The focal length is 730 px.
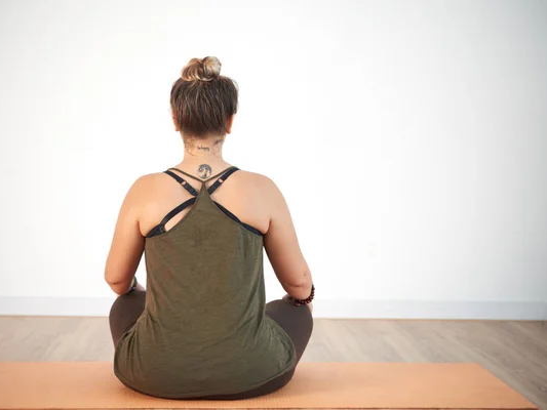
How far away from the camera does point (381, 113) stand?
4.25m

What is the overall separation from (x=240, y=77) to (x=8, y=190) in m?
1.46

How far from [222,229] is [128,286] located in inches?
16.0

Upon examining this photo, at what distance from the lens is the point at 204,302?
5.75 feet

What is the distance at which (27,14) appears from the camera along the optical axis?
13.4 feet

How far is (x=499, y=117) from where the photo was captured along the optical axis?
14.2 feet

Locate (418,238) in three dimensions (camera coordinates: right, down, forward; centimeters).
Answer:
(85, 20, 433)

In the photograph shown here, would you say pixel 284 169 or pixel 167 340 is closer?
pixel 167 340

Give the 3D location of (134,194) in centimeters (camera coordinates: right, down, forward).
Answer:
(-34, -3, 178)

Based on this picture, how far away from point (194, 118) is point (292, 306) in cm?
61

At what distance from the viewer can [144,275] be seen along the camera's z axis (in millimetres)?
4266

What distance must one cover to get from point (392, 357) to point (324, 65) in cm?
174

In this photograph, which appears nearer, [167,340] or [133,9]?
[167,340]

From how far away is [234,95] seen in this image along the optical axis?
5.93 ft

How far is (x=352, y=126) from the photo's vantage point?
13.9 ft

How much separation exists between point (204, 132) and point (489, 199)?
2.93 metres

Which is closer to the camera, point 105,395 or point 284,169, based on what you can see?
point 105,395

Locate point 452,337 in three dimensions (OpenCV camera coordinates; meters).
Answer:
(0.92, 0.69, 3.81)

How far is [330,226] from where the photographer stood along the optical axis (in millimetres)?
4268

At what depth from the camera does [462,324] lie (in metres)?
4.18

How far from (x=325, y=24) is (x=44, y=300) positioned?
225 cm
